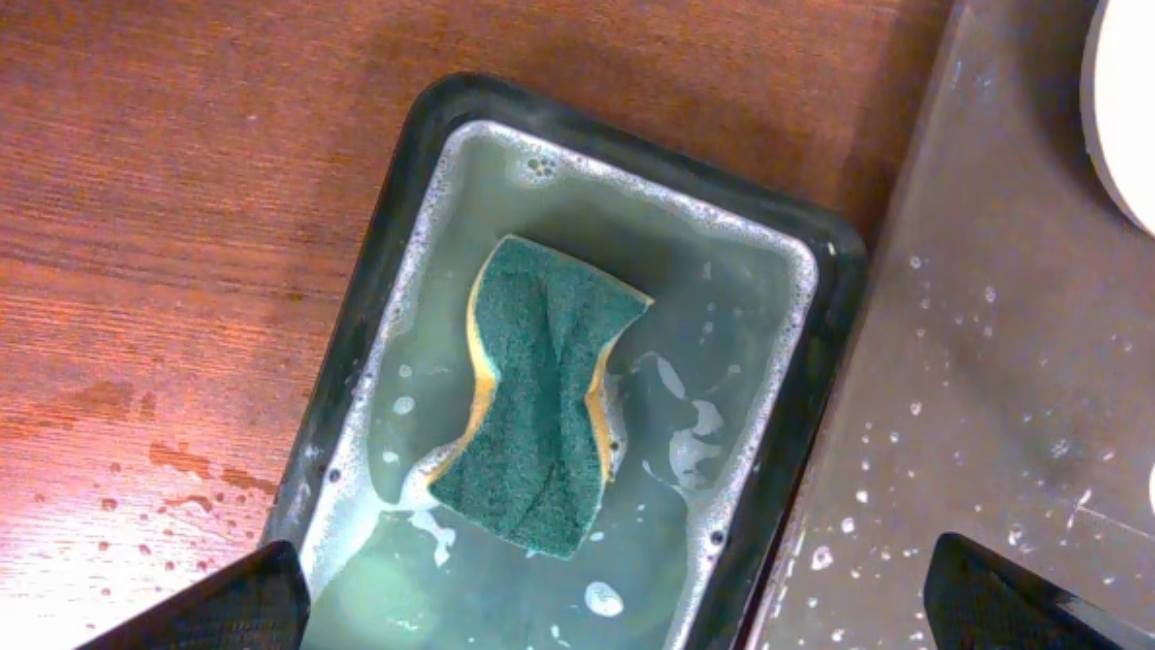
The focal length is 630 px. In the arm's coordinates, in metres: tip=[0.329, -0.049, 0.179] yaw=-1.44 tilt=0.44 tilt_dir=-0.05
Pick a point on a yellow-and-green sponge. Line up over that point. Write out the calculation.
Yellow-and-green sponge: pixel (544, 390)
Spot straight below the gripper: (590, 426)
Error right in the picture ≈ -0.018 m
Error up in the picture ≈ 0.015 m
Picture right, in the arm's axes = (cos(yaw), sin(yaw)) = (cos(-1.44), sin(-1.44)) = (0.130, -0.991)
Picture up, in the arm's axes = (-sin(yaw), cos(yaw)) = (0.991, 0.130)
Move = error right * picture right + error up * picture up = -0.018 * (0.130, -0.991) + 0.015 * (0.991, 0.130) = (0.013, 0.020) m
Goal = tip + move = (0.329, -0.049) + (0.013, 0.020) = (0.342, -0.029) m
Length of the move = sqrt(0.013^2 + 0.020^2) = 0.024 m
Lined up before moving (within 0.02 m)? 0.024 >= 0.02, so no
